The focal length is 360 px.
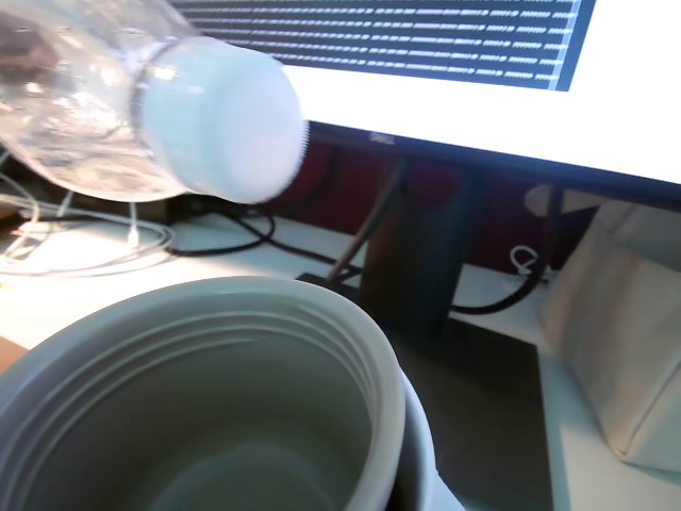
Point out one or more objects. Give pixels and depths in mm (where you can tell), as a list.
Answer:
- monitor (447,64): 158 mm
- cup (202,393)
- cap (222,119)

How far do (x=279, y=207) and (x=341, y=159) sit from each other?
4.88 inches

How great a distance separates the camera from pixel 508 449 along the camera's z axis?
196mm

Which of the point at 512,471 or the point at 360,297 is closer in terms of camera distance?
the point at 512,471

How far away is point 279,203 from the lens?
1.765 ft

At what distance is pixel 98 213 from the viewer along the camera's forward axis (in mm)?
430

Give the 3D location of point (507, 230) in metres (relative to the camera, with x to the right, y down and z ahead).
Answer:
(0.200, -0.047, 0.435)

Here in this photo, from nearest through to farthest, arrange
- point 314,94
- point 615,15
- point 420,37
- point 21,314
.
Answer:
point 615,15
point 420,37
point 314,94
point 21,314

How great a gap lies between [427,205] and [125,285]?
26.3 centimetres

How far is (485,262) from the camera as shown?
457 mm

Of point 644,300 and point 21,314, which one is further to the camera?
point 21,314

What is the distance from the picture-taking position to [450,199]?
9.65 inches

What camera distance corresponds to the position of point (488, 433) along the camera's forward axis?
0.671 feet

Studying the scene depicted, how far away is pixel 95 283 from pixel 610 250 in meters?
0.410

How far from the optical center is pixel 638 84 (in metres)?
0.129

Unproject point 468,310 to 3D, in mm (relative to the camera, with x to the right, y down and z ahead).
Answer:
(101, 34, 289)

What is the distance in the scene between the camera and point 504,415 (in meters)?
0.218

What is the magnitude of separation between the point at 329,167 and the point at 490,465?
0.400m
